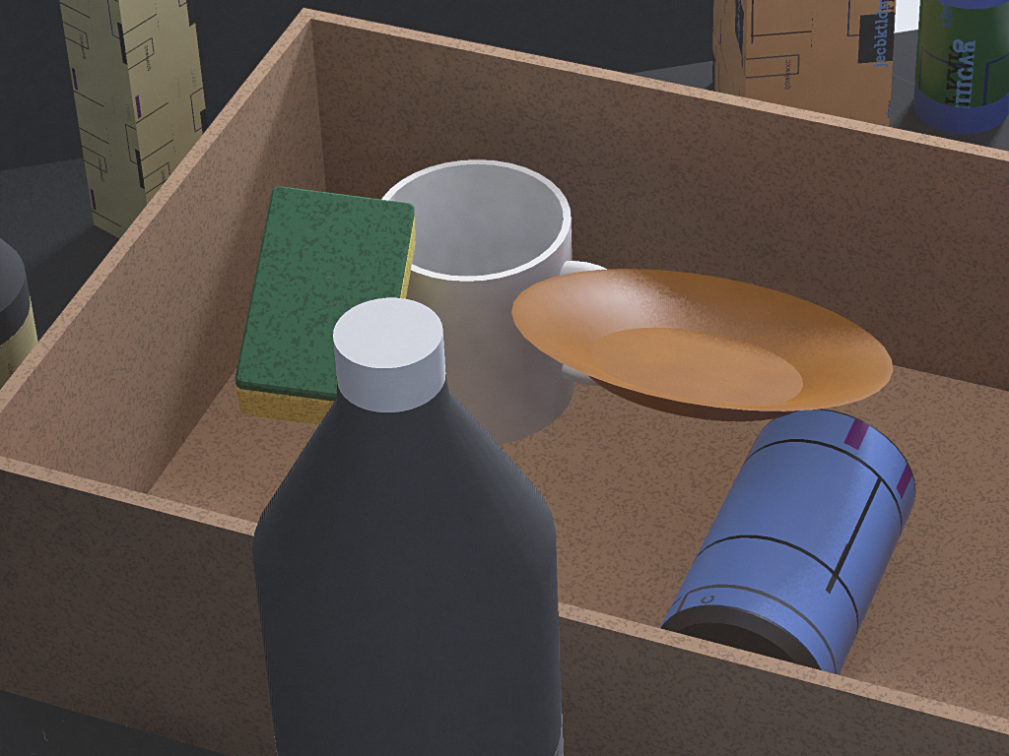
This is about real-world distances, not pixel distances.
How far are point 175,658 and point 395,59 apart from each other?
0.30 m

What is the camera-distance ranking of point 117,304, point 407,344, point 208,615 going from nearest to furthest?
point 407,344, point 208,615, point 117,304

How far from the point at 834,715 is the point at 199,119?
1.577 feet

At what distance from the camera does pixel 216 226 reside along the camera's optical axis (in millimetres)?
1251

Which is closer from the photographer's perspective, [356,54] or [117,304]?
[117,304]

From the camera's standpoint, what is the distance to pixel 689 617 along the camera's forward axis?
3.613 feet

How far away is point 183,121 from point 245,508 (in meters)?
0.20

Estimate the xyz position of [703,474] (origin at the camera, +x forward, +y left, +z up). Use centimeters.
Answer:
(124.3, -8.0, -3.9)

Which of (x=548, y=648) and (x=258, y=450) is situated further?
(x=258, y=450)

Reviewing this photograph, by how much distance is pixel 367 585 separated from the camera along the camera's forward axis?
85.2cm

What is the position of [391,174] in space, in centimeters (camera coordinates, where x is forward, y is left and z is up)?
(133.3, 4.9, 8.8)

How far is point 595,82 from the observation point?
1.26 metres

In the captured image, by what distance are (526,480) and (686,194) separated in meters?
0.41

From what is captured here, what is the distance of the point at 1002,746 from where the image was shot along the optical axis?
3.211 feet

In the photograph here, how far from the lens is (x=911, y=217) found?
123.8cm

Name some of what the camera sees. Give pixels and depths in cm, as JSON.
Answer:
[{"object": "plate", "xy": [702, 344], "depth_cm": 119.5}, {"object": "sponge", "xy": [312, 290], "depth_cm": 117.3}]

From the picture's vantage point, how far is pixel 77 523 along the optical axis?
42.85 inches

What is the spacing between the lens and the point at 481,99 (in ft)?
4.22
